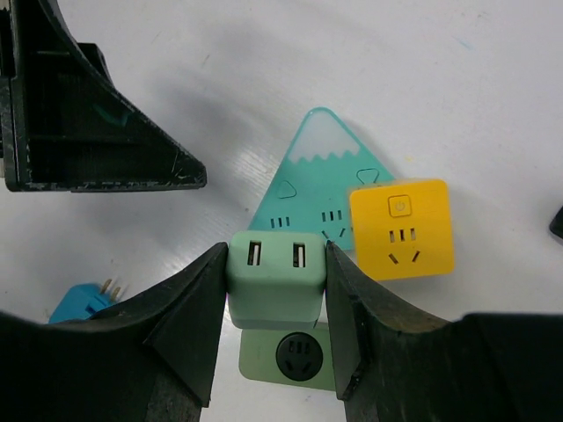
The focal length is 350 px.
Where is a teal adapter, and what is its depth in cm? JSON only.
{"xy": [276, 270], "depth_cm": 13.3}
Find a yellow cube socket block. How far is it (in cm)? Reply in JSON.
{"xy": [401, 220], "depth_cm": 21.1}
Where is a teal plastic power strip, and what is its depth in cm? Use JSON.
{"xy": [327, 162], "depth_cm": 27.4}
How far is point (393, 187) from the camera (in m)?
0.211
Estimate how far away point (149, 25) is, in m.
0.367
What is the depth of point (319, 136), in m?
0.274
